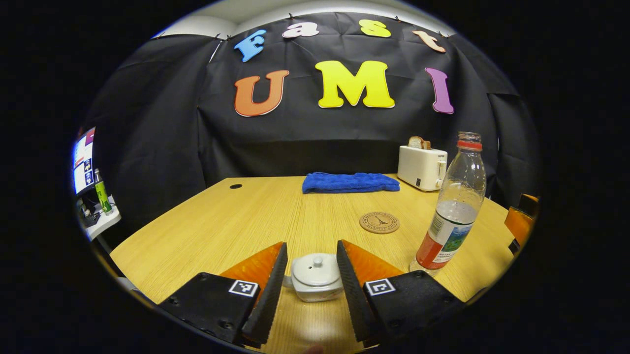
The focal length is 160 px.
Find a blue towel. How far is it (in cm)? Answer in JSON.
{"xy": [349, 182], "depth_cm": 51.9}
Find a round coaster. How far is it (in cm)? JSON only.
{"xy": [379, 222], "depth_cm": 29.9}
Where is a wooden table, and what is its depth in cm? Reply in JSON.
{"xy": [221, 231], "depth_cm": 28.2}
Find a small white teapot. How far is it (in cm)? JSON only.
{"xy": [316, 278], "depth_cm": 10.8}
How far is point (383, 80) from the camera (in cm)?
51.5
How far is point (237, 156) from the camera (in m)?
0.72
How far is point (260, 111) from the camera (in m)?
0.65
